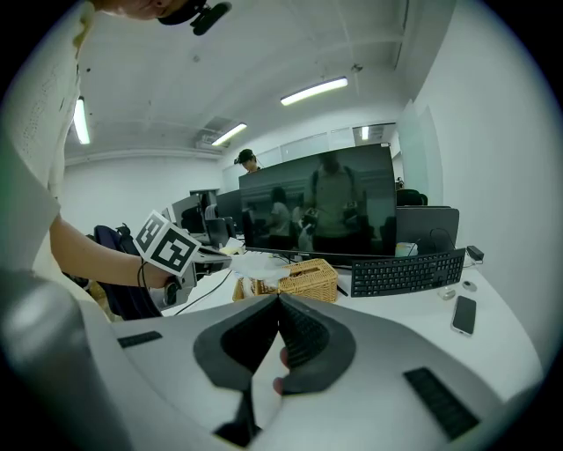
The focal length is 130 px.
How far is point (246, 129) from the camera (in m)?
3.082
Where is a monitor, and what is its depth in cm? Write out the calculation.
Position in the image: (329, 204)
Endpoints: (313, 155), (324, 258)
Apparent size = √((324 − 313)² + (258 − 155)²) = 104 px
Actual size ≈ 35.6 cm
Distance from the camera = focal length × actual size ÷ apparent size = 130 × 35.6 ÷ 104 = 44.5 cm
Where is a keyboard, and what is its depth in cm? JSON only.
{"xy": [399, 275], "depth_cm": 30.6}
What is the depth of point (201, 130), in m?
2.881
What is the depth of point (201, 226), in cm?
89.0
